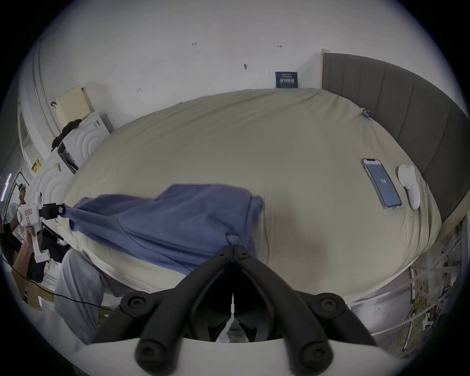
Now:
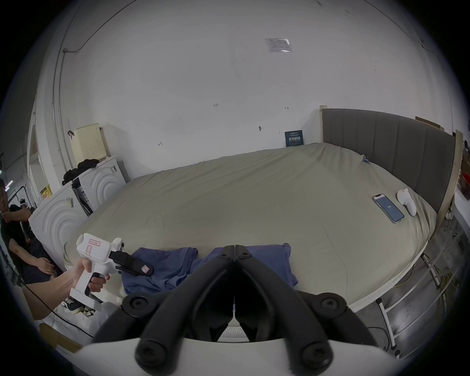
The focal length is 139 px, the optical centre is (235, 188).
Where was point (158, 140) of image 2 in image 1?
[137, 86]
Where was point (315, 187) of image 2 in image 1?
[281, 129]
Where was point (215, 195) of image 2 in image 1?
[166, 137]
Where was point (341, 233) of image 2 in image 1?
[289, 198]
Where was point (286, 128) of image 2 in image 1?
[278, 68]
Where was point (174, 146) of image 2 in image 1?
[153, 90]
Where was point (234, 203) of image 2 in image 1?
[178, 143]
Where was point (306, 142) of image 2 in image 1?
[301, 85]
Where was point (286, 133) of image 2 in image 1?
[277, 73]
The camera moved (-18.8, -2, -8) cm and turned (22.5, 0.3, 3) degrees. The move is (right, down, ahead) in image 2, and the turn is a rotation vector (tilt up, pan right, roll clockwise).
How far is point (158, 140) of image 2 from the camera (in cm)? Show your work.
In image 1: (137, 86)
Lens distortion: too large to triangulate
Depth by eye ≈ 121.2 cm
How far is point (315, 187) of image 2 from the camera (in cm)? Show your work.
In image 1: (281, 129)
Lens distortion: too large to triangulate
Depth by eye ≈ 48.9 cm
